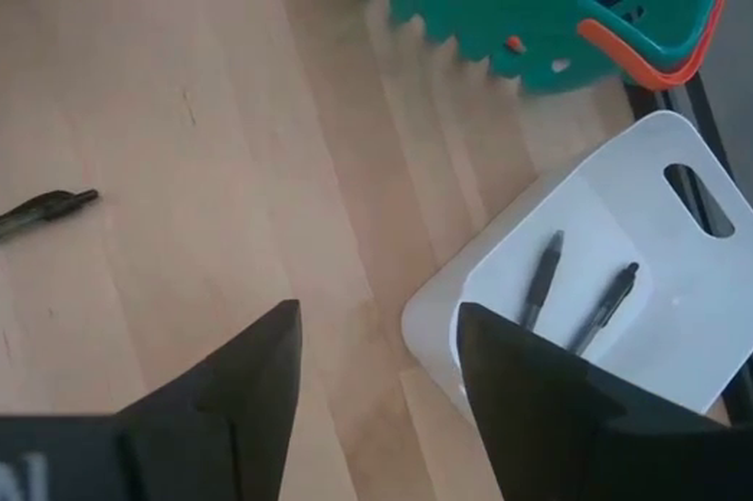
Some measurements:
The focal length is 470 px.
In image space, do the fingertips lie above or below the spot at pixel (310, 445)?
above

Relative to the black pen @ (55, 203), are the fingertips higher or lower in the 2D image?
lower

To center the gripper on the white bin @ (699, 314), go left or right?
right

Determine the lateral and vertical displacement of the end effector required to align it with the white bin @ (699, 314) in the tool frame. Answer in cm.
22.1 centimeters right / 8.1 centimeters down

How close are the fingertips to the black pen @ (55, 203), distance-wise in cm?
21.5 centimeters

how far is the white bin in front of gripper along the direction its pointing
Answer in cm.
16.8 centimeters

